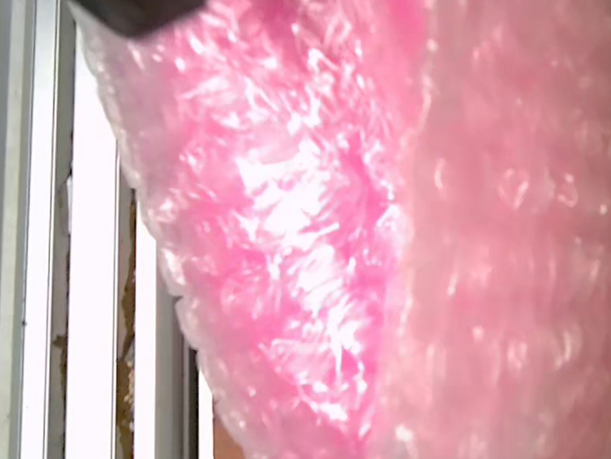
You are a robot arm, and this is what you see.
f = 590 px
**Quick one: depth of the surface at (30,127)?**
Approximately 28.6 cm.

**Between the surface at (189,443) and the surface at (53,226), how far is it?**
Approximately 10.1 cm.

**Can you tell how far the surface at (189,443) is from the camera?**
Approximately 24.6 cm.

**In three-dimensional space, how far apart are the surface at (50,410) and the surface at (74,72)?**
Approximately 12.9 cm.

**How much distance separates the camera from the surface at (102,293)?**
Approximately 26.6 cm.

